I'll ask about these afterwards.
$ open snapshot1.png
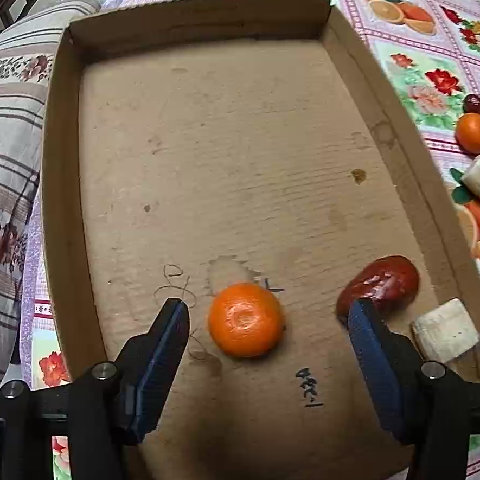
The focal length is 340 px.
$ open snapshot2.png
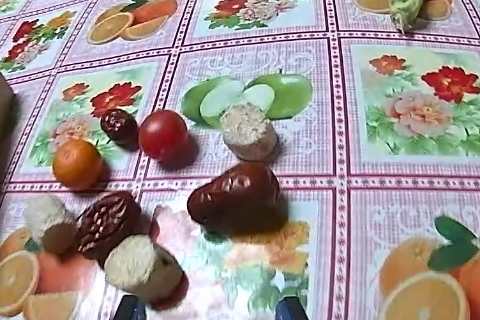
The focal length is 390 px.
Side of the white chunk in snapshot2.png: left.
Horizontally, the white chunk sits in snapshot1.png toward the right.
